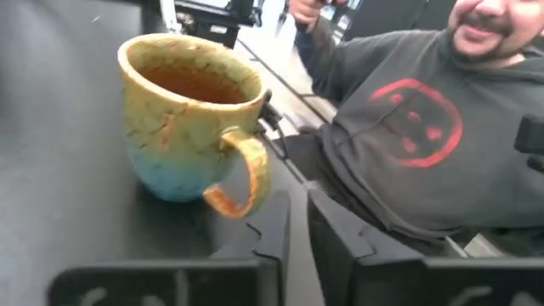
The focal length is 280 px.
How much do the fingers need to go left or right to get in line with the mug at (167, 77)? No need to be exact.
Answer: Left 10 centimetres
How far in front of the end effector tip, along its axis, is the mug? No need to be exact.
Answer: About 14 centimetres
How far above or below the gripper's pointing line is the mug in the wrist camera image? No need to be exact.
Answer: Up 4 centimetres
